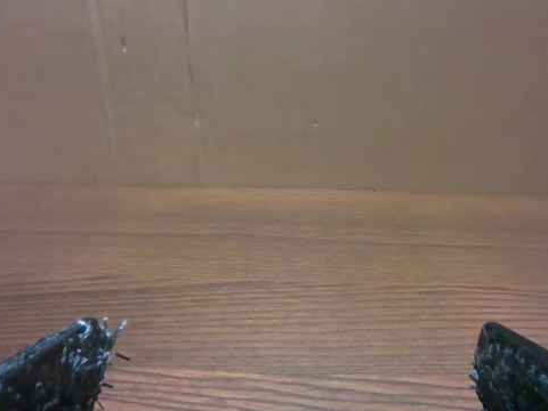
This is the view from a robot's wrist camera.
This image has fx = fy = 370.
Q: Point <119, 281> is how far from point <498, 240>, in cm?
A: Approximately 46.3 cm
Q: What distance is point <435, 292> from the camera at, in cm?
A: Approximately 37.6 cm
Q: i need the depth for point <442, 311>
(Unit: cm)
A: Approximately 35.2 cm
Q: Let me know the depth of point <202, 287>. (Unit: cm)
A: Approximately 39.9 cm
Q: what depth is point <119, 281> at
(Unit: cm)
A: Approximately 41.4 cm
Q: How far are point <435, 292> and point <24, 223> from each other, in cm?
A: Approximately 54.8 cm
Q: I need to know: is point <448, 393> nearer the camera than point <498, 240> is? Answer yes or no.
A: Yes
